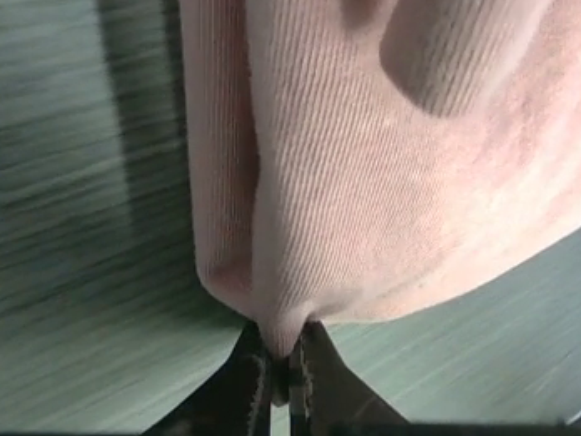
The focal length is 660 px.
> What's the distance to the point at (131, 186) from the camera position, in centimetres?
10.7
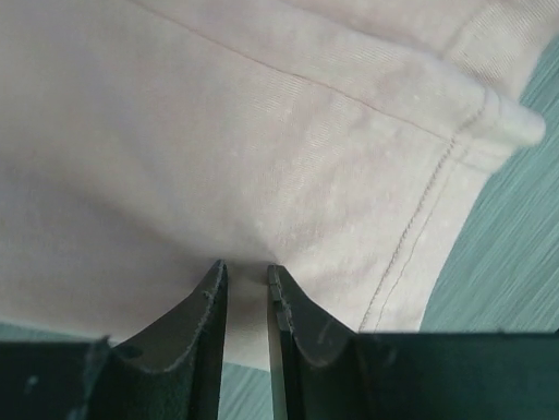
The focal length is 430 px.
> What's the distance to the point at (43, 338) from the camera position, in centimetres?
14.1
